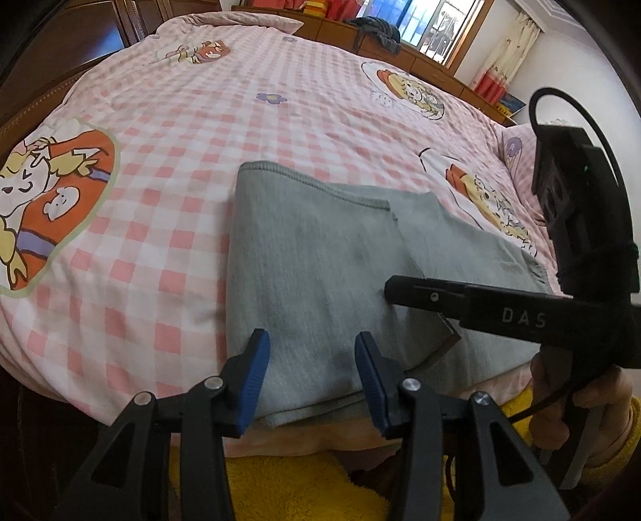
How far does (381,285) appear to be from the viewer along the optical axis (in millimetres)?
158

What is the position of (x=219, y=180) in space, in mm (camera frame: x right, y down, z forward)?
(-77, -80, 187)

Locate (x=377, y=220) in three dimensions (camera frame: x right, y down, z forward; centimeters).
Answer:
(5.4, -4.3, 18.8)

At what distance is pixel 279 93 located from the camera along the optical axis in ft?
1.162

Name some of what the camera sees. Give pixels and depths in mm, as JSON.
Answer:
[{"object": "bed", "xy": [192, 132], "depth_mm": 219}, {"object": "pants", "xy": [321, 261], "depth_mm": 149}]

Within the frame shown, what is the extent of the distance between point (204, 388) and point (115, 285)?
102 millimetres

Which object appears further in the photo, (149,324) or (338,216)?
(338,216)

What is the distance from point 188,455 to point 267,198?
142 millimetres

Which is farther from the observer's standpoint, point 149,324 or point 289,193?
point 289,193

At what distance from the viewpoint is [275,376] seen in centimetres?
11.4

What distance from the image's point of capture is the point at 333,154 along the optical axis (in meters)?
0.267

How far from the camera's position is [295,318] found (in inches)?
5.10

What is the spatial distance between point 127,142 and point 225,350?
245mm

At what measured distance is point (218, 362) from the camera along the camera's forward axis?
122 mm

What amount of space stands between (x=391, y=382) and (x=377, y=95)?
0.750 m

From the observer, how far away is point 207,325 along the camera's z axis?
12.8 centimetres

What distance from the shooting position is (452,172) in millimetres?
387

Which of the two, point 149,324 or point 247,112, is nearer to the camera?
point 149,324
